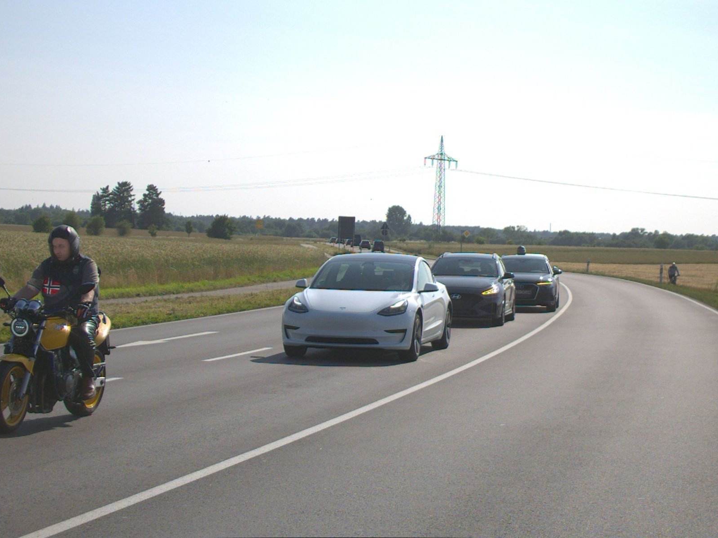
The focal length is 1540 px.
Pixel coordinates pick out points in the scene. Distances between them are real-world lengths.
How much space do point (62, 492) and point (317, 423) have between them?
13.8ft

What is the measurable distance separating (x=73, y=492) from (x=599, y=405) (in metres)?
7.49

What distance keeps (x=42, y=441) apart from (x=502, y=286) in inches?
789

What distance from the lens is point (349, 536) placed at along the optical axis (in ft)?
27.1

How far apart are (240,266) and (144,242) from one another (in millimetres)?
4777

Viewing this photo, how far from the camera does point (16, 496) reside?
907 cm

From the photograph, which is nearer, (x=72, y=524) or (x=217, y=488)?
(x=72, y=524)

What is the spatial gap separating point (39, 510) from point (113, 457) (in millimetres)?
2207

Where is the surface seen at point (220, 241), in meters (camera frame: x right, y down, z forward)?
(-6.05, -1.19, 66.86)

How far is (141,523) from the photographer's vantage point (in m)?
8.38

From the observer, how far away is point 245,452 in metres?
11.3

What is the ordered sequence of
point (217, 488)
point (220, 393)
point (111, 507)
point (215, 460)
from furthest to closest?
point (220, 393) > point (215, 460) > point (217, 488) > point (111, 507)

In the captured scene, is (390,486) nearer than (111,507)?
No

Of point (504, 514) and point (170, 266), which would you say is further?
point (170, 266)

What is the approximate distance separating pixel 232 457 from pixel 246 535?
9.41 feet

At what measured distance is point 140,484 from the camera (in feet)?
31.5

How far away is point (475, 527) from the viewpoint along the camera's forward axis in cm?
845

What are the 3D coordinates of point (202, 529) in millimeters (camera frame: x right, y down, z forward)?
(-832, 1380, 8187)

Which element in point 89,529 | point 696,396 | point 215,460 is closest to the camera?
point 89,529

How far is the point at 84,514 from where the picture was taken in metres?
8.57

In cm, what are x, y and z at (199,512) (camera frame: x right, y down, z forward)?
(-91, 138, 877)

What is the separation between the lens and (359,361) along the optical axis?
20.4 meters

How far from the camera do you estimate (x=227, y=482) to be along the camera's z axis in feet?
32.3
